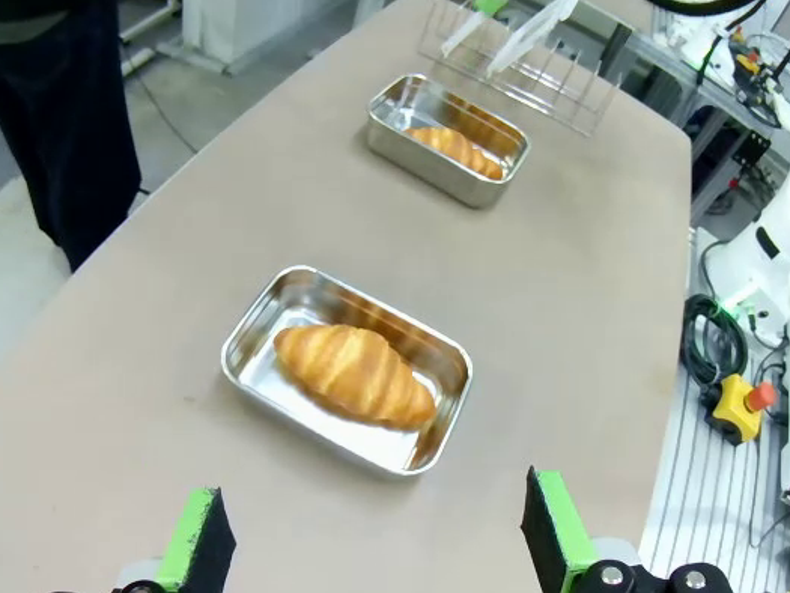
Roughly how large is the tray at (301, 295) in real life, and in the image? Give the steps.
Real size ≈ 19.3 cm
Opposite edges: (244, 316), (452, 426)
Size in pixels = √((452 − 244)² + (426 − 316)²) = 235 px
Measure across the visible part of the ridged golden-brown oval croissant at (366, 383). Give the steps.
Real size ≈ 12.8 cm
Opposite edges: (302, 327), (416, 428)
Size in pixels = √((416 − 302)² + (428 − 327)²) = 152 px
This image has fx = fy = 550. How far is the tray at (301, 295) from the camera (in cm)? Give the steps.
Distance = focal length × real size ÷ size in pixels = 550 × 19.3 ÷ 235 = 45.2 cm
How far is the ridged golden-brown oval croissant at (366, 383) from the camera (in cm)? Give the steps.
Distance = focal length × real size ÷ size in pixels = 550 × 12.8 ÷ 152 = 46.3 cm
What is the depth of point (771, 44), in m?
1.735
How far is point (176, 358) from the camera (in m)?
0.455
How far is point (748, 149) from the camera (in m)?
1.679
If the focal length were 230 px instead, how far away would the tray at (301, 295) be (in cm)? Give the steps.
Distance = focal length × real size ÷ size in pixels = 230 × 19.3 ÷ 235 = 18.9 cm
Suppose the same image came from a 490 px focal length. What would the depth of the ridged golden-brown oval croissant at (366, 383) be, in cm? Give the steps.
Distance = focal length × real size ÷ size in pixels = 490 × 12.8 ÷ 152 = 41.3 cm
